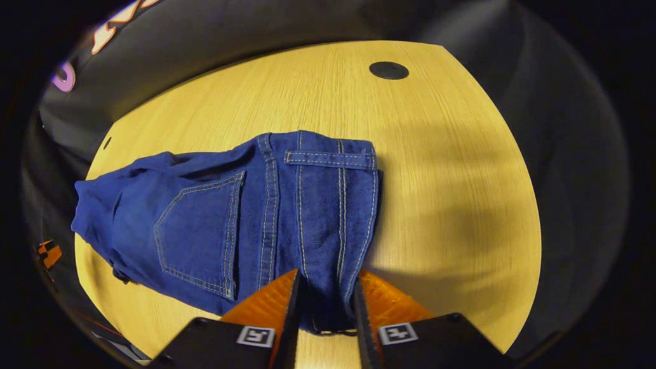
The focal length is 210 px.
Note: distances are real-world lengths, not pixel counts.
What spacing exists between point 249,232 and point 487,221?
0.18 m

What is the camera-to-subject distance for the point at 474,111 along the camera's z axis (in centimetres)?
16.0

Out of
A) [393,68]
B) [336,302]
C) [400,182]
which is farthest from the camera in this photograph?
[393,68]

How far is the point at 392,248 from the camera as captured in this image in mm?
127

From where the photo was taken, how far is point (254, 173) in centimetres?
14.9

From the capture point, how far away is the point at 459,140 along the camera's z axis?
15.0cm

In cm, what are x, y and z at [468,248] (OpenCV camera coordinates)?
(10.2, 5.2, 11.4)

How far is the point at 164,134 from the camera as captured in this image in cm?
23.3

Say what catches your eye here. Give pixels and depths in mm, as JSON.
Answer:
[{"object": "waist", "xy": [332, 211], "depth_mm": 123}, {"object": "table", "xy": [440, 166], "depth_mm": 143}, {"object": "jeans", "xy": [249, 223], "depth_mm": 134}]

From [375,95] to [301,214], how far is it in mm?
152

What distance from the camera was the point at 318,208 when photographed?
12.3 centimetres

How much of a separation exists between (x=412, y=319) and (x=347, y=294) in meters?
0.05

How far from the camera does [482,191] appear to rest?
0.419 feet

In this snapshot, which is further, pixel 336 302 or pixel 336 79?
pixel 336 79

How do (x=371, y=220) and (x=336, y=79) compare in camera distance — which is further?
(x=336, y=79)

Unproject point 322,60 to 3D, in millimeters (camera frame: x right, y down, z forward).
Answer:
(-7, -192, 229)

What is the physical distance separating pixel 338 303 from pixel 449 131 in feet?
0.59

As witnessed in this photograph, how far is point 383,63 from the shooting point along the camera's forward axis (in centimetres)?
20.7
